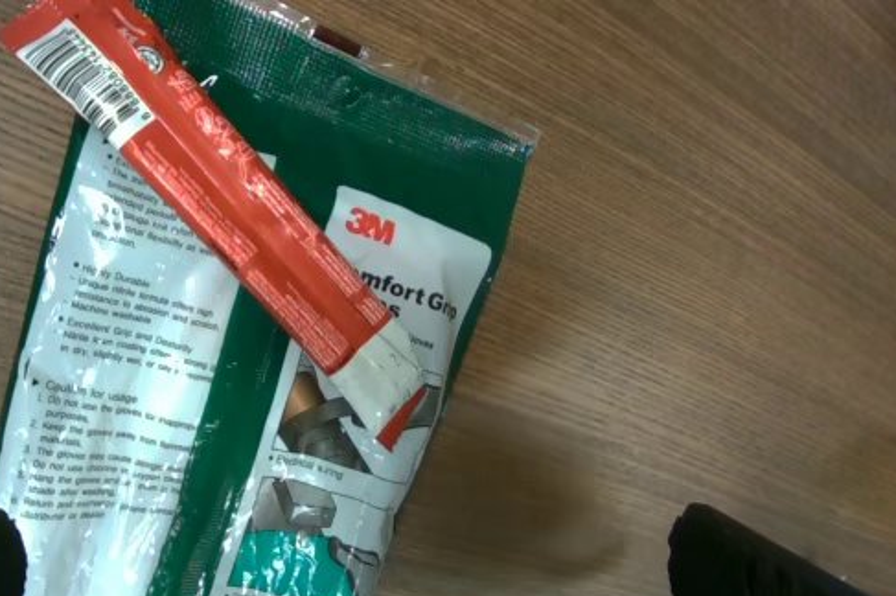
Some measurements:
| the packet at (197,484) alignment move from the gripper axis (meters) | 0.048 left; 0.048 down |
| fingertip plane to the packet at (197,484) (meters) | 0.071 |
